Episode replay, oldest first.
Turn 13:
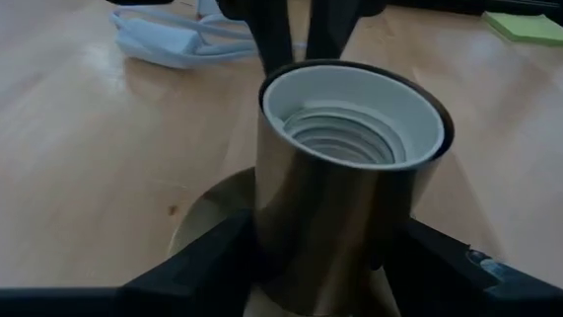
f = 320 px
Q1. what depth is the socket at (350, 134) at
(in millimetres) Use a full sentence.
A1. From where the picture was taken, the socket at (350, 134) is about 94 millimetres away.

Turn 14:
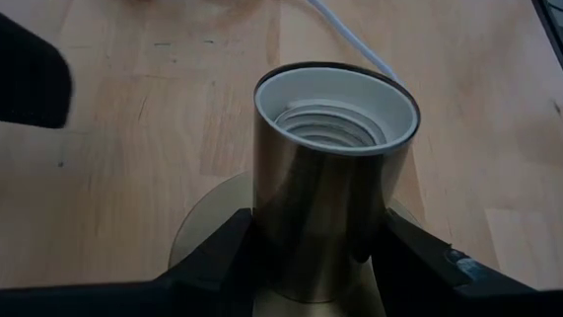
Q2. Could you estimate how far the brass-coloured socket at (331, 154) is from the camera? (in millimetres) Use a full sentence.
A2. As far as I can tell, the brass-coloured socket at (331, 154) is 65 millimetres from the camera.

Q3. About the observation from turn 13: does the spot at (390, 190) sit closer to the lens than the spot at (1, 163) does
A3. Yes.

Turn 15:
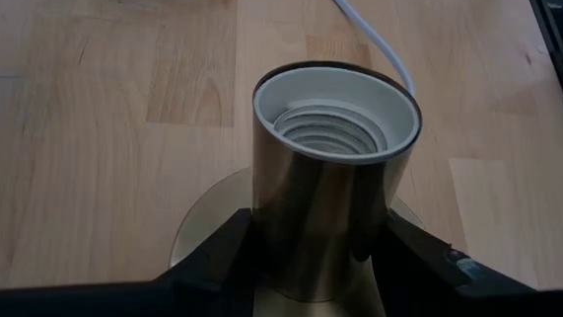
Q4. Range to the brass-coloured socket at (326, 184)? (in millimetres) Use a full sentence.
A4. In this image, the depth of the brass-coloured socket at (326, 184) is roughly 70 millimetres.

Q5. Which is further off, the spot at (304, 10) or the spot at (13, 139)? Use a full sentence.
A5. Of the spot at (304, 10) and the spot at (13, 139), the more distant from the viewpoint is the spot at (304, 10).

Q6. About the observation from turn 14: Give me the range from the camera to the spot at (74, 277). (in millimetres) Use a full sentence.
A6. The range from the camera to the spot at (74, 277) is 135 millimetres.

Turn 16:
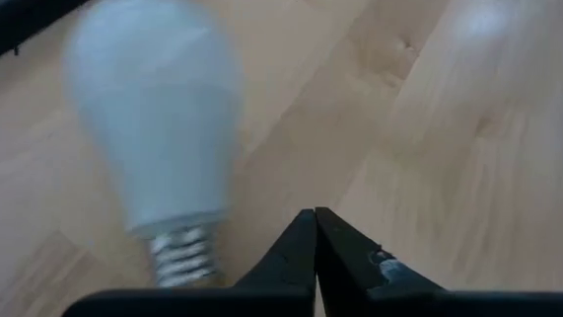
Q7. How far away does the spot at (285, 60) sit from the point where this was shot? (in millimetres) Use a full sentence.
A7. From the lens, the spot at (285, 60) is about 170 millimetres away.

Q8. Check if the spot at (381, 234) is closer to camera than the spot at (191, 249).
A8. No.

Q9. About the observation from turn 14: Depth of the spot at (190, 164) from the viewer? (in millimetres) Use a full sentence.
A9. In camera coordinates, the spot at (190, 164) has a depth of 166 millimetres.

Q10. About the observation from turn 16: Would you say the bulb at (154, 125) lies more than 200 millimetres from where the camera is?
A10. No.

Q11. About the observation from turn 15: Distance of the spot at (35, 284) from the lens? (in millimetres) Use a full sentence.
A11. The distance from the camera to the spot at (35, 284) is 122 millimetres.

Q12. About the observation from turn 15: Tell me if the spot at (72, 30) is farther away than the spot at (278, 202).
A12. Yes.

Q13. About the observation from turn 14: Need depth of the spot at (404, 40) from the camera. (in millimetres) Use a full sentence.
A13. Seen from the camera, the spot at (404, 40) lies at a depth of 239 millimetres.

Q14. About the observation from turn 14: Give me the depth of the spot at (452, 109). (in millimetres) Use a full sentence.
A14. The photo places the spot at (452, 109) at a depth of 221 millimetres.

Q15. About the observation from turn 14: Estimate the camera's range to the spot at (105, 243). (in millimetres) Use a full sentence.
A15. As far as I can tell, the spot at (105, 243) is 143 millimetres from the camera.

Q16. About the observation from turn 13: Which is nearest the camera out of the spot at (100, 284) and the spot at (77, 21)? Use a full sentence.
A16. Of the spot at (100, 284) and the spot at (77, 21), the lower depth value goes to the spot at (100, 284).

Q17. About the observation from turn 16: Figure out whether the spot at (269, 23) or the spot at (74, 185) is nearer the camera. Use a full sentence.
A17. Weighing the spot at (74, 185) against the spot at (269, 23) for camera distance, the nearer is the spot at (74, 185).

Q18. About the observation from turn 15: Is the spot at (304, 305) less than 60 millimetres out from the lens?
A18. No.

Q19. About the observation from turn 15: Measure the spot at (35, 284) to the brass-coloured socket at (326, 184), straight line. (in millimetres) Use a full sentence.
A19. The distance separating the spot at (35, 284) and the brass-coloured socket at (326, 184) is roughly 126 millimetres.

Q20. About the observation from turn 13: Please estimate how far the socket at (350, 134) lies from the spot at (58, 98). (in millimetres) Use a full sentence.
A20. The direct distance between the socket at (350, 134) and the spot at (58, 98) works out to 177 millimetres.

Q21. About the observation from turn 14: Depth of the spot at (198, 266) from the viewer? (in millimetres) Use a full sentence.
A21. The estimated depth of the spot at (198, 266) from the camera is 65 millimetres.

